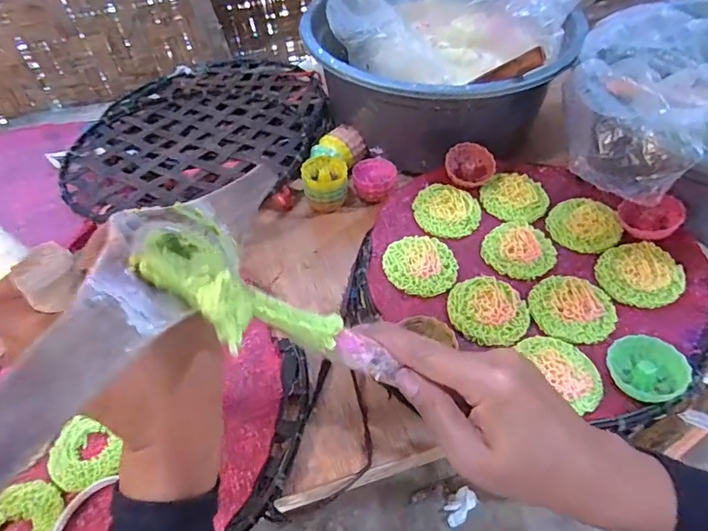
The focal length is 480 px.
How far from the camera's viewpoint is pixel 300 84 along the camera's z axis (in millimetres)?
840

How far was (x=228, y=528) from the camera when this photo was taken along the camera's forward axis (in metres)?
0.431

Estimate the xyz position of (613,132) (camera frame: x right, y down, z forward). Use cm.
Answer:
(27.8, -14.3, 50.2)

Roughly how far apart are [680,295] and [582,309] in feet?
0.323

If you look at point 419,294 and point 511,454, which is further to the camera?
point 419,294

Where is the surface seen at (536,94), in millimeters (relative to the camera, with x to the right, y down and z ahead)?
(279, -262, 715)

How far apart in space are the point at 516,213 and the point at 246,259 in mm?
348

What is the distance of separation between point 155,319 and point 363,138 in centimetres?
56.1

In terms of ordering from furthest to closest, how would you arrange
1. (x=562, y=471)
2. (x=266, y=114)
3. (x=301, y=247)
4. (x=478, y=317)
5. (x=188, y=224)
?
(x=266, y=114), (x=301, y=247), (x=478, y=317), (x=188, y=224), (x=562, y=471)

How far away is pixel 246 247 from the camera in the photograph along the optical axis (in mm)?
650

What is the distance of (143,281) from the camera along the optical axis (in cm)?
21.5

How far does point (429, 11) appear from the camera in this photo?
78.9 centimetres

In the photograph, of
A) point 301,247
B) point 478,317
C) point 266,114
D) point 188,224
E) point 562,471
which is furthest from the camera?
point 266,114

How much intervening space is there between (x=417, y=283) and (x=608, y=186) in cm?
23.2

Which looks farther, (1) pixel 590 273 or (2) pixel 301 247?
(2) pixel 301 247

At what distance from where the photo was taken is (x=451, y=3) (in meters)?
0.796

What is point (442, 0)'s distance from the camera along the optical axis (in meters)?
0.799

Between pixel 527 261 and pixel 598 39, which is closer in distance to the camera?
pixel 527 261

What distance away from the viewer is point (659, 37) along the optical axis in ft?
2.111

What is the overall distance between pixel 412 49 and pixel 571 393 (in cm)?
53.3

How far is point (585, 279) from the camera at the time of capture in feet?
1.643

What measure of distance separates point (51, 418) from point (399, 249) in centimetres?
41.3

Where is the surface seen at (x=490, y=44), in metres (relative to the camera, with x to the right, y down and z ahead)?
(0.210, -0.341, 0.718)
